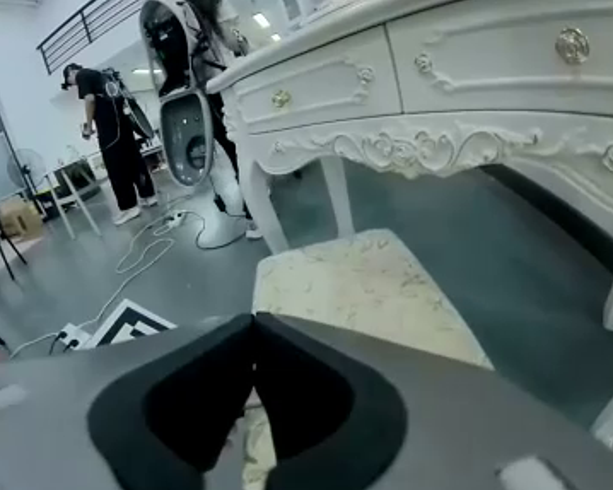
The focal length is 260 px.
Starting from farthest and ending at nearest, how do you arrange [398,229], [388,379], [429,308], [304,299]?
[398,229] > [304,299] > [429,308] > [388,379]

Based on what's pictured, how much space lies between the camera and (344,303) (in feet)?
1.191

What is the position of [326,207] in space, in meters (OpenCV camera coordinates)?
(0.126, -0.222, 1.560)

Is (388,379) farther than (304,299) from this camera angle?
No

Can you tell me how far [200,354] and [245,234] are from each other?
146.4cm

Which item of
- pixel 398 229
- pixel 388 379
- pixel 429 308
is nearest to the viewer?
pixel 388 379

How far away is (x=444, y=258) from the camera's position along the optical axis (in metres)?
0.958

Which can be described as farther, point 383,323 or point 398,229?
point 398,229

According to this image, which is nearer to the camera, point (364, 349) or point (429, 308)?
point (364, 349)

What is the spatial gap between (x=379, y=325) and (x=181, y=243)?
1.548 meters

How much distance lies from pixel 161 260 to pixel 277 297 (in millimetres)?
1342

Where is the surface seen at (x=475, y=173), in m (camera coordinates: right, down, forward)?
(1.004, -0.370, 1.394)

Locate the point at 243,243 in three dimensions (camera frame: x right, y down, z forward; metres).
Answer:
(-0.348, -0.003, 1.421)

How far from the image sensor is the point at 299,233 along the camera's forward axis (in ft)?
4.625

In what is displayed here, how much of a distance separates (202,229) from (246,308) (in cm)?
91.5

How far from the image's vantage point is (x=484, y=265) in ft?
2.852

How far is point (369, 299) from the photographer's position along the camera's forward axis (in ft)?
1.168

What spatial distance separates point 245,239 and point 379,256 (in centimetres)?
114.1

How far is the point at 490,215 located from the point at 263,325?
4.217 feet

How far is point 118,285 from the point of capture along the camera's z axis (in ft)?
4.224

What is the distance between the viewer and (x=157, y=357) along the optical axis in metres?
0.069

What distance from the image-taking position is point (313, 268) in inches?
17.10

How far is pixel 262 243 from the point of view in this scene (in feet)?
4.535
